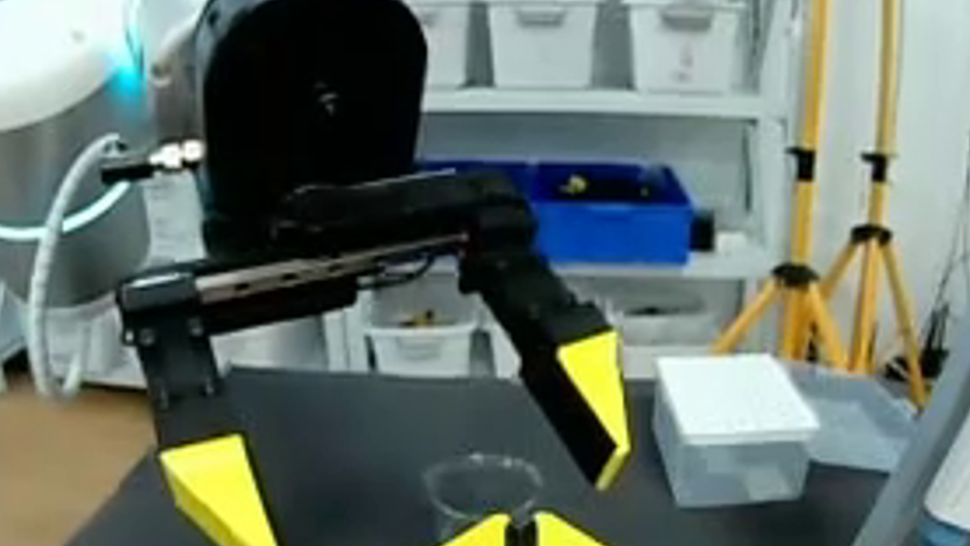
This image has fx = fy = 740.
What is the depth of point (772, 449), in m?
0.497
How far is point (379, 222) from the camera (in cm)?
22.0
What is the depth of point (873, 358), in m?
2.360
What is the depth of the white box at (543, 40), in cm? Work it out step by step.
Actual size ≈ 24.8 cm
Opposite edges: (492, 40), (593, 40)
Size in pixels = 593 − 492 = 101 px
Distance from the camera = focal length × actual size / size in pixels = 740 × 24.8 / 101 = 181.7 cm
